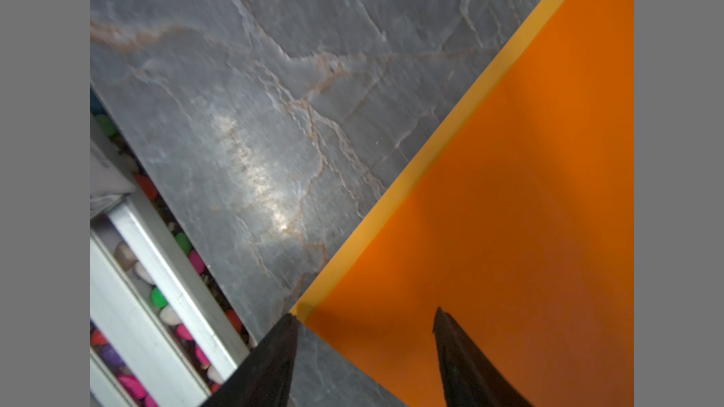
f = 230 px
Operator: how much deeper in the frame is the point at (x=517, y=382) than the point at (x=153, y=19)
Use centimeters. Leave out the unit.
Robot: 3.2
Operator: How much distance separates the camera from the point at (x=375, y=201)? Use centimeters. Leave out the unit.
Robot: 9.8
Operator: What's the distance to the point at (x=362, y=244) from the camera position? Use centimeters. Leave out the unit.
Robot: 10.0
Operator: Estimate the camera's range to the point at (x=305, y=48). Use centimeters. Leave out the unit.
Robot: 8.7
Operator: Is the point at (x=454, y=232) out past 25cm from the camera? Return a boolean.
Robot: false
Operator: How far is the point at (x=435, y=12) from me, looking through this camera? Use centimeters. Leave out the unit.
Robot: 8.9
